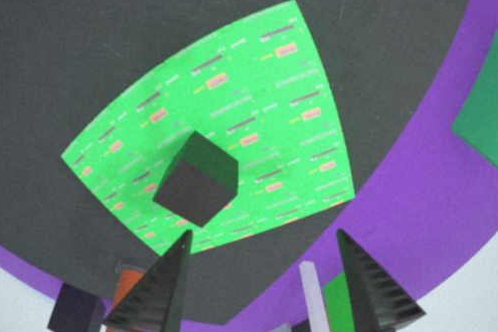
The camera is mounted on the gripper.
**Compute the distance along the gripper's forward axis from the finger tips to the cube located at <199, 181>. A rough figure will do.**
around 3 cm

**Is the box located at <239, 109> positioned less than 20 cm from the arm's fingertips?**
yep

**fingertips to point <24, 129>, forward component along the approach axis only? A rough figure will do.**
around 11 cm

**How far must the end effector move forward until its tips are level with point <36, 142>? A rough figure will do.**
around 11 cm

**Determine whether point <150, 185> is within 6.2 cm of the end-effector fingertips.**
nope

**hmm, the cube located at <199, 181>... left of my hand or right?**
left

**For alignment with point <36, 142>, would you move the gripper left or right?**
left

